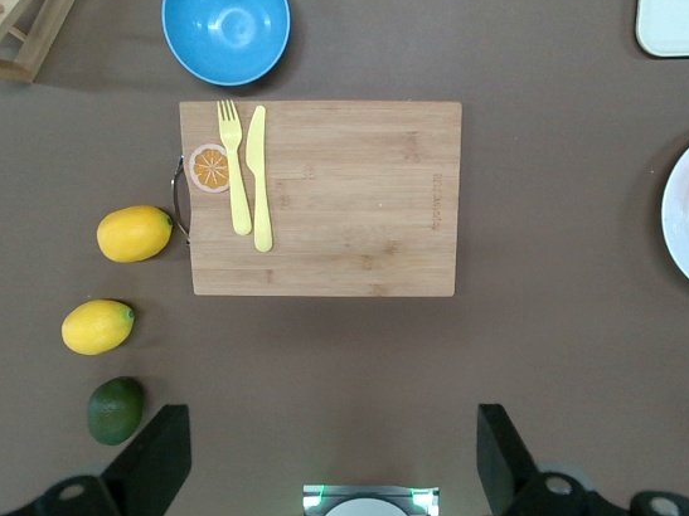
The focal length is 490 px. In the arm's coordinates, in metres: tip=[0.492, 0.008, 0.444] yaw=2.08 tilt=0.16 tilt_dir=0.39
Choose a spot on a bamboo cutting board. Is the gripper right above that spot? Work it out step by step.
Bamboo cutting board: pixel (363, 174)
Where the gripper would land: (363, 193)
Error right in the picture ≈ 0.000 m
Error up in the picture ≈ 0.023 m
Picture right, in the arm's axes = (cos(yaw), sin(yaw)) = (cos(2.08), sin(2.08)) = (-0.487, 0.873)
Picture up, in the arm's axes = (-sin(yaw), cos(yaw)) = (-0.873, -0.487)
Move = error right × picture right + error up × picture up = 0.000 × (-0.487, 0.873) + 0.023 × (-0.873, -0.487) = (-0.020, -0.011) m
Target = tip + move = (0.492, 0.008) + (-0.020, -0.011) = (0.472, -0.003) m
Length of the move = √((-0.020)² + (-0.011)²) = 0.023 m
Lined up (within 0.02 m)? 0.023 ≥ 0.02, so no
